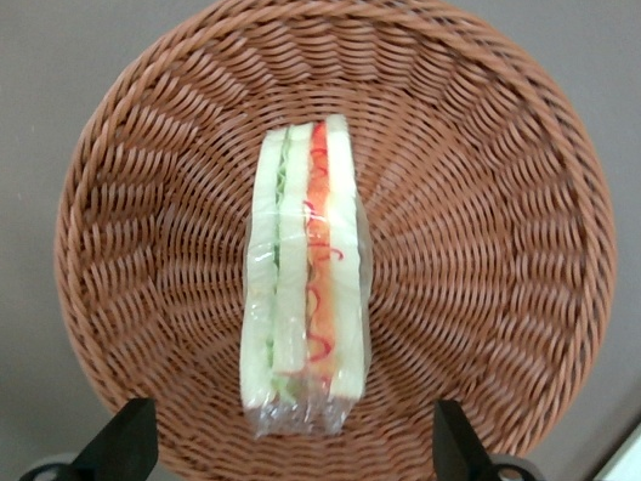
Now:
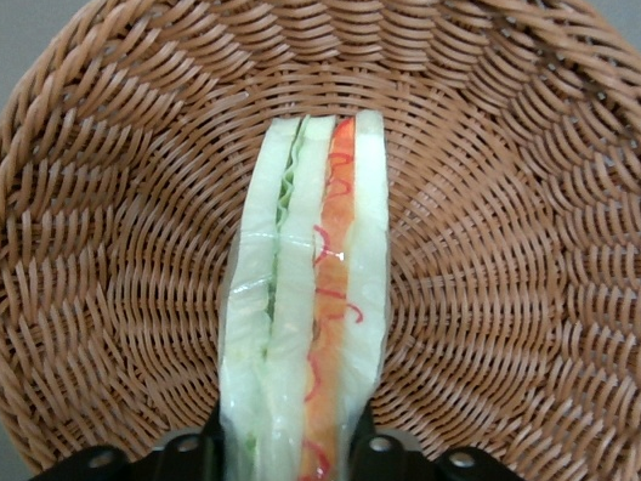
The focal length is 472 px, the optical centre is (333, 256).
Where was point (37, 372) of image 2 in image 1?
[114, 347]
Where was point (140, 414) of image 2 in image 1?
[193, 378]
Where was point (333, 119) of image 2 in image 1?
[311, 125]
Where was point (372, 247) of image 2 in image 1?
[345, 209]
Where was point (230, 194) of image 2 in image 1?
[242, 192]
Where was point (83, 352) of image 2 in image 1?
[145, 331]
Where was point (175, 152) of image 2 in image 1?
[196, 166]
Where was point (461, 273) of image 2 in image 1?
[427, 228]
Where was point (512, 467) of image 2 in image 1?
[492, 377]
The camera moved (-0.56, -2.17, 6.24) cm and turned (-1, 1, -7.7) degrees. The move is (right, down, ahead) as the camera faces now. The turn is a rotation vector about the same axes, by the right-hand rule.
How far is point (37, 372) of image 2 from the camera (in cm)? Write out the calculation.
In image 1: (114, 347)
Lens distortion: small
Without the rotation = (114, 347) rotated by (1, -1, 7.7) degrees = (95, 308)
Shift in y = 308 - 372 = -64 px
Pixels from centre = 308 - 256 = 52 px
Depth = (focal length * move down - pixels from centre * move ahead) / shift = (472 * (-2.17) - 52 * 6.24) / (-64) = (-1024.24 - 324.48) / (-64) = -1348.72 / (-64) = 21.1 cm
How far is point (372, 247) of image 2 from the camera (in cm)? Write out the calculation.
In image 1: (345, 209)
Lens distortion: small
Without the rotation = (345, 209) rotated by (1, -1, 7.7) degrees = (344, 202)
Shift in y = 202 - 247 = -45 px
Pixels from centre = 202 - 256 = -54 px
Depth = (focal length * move down - pixels from centre * move ahead) / shift = (472 * (-2.17) - (-54) * 6.24) / (-45) = (-1024.24 - (-336.96)) / (-45) = -687.28 / (-45) = 15.3 cm
